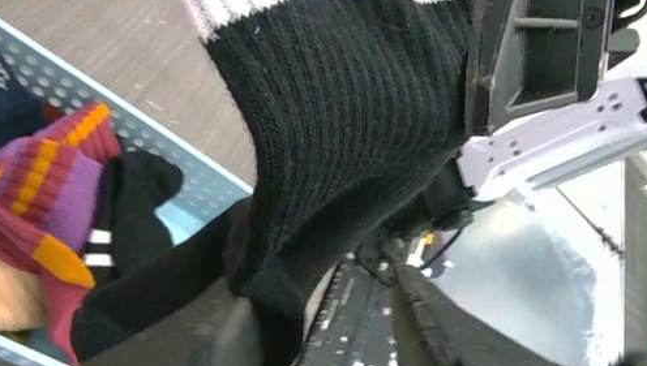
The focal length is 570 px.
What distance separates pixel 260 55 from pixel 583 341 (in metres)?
0.977

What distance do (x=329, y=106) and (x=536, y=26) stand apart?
9.0cm

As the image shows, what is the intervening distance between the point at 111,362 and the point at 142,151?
0.414 meters

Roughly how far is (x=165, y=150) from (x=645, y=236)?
11.297 feet

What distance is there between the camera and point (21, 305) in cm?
40.3

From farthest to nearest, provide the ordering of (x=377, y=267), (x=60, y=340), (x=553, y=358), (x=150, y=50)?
(x=553, y=358)
(x=377, y=267)
(x=150, y=50)
(x=60, y=340)

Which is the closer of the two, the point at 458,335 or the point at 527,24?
the point at 458,335

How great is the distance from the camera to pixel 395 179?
125 millimetres

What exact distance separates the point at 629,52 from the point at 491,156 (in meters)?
0.287

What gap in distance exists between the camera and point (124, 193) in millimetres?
446

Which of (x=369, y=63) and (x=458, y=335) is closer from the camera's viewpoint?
(x=458, y=335)

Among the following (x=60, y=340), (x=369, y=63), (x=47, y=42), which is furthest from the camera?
(x=47, y=42)

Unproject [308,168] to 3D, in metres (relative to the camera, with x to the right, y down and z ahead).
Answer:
(-0.003, -0.003, 0.109)

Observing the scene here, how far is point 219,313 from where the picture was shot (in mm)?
102

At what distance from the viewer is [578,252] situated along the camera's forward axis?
102.9 cm

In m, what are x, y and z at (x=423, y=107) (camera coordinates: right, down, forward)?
(0.021, -0.016, 0.117)

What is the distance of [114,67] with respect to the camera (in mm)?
581

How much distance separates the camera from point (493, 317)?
2.627 ft

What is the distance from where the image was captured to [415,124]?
4.65 inches

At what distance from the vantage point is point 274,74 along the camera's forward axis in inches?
4.06

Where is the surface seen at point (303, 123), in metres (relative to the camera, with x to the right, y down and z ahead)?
(-0.004, -0.011, 0.106)

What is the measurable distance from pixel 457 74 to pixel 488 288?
75.7 centimetres

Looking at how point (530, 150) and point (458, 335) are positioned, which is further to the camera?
point (530, 150)
